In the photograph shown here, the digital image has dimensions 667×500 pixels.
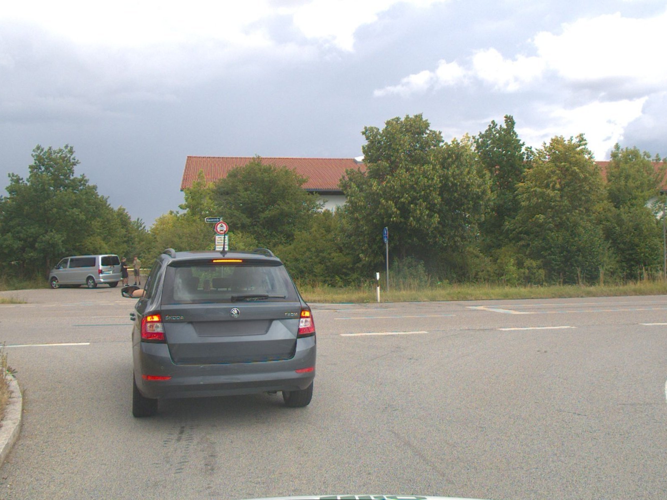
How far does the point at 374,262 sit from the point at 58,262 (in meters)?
28.4

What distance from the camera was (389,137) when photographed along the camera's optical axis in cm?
3266

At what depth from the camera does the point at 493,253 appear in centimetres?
3820

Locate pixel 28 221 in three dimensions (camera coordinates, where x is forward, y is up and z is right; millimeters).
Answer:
(43976, 1788, -19855)

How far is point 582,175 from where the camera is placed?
1333 inches

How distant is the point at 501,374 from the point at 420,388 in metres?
1.25

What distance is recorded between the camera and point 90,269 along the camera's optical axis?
135 ft

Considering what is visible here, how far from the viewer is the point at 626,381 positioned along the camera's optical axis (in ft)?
24.6

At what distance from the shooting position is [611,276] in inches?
1090

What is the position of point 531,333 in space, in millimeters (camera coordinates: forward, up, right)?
(11876, -1403, 3498)

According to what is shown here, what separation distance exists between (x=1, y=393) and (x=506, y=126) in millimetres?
38725

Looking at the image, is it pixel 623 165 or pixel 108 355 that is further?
pixel 623 165

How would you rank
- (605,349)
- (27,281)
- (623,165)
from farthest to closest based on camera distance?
(27,281) > (623,165) > (605,349)

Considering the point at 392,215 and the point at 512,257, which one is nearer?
the point at 392,215

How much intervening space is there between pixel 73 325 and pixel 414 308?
9.28 meters

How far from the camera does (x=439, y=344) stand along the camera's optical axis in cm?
1067

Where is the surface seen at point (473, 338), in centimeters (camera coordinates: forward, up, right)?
(1126, -142, 235)

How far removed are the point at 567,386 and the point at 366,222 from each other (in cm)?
2466

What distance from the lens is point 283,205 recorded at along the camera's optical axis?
124 ft

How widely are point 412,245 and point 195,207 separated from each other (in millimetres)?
16055

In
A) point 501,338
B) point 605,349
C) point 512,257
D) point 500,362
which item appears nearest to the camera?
point 500,362

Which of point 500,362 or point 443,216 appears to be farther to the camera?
point 443,216

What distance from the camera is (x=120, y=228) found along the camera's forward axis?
7111 cm
